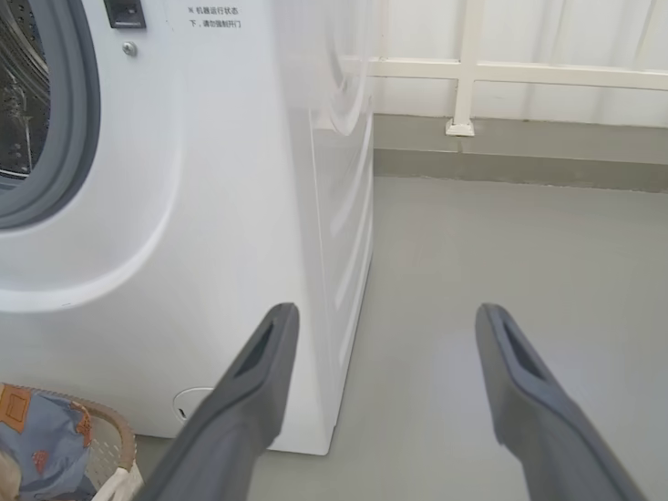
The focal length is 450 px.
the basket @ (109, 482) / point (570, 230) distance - 836mm
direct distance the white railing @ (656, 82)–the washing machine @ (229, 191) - 1041mm
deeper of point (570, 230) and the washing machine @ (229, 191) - Point (570, 230)
